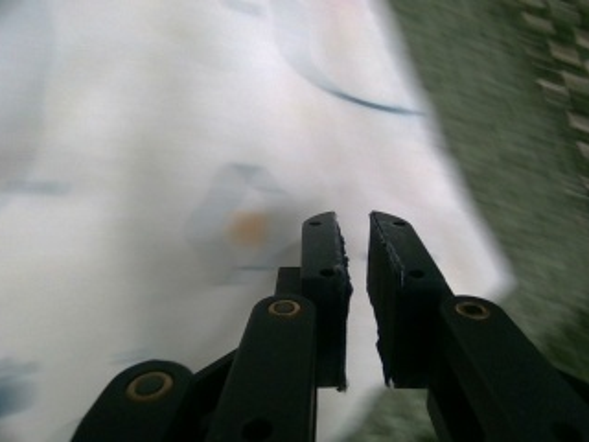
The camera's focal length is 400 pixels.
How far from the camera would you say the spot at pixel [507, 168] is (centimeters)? 14.8 cm
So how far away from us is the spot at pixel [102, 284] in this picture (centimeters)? 12.1 cm
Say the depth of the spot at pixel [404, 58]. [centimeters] 13.5 cm
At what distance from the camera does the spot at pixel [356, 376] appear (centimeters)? 14.0 cm
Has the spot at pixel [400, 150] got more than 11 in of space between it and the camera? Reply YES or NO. NO
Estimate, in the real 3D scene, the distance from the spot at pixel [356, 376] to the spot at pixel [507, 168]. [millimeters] 96 mm
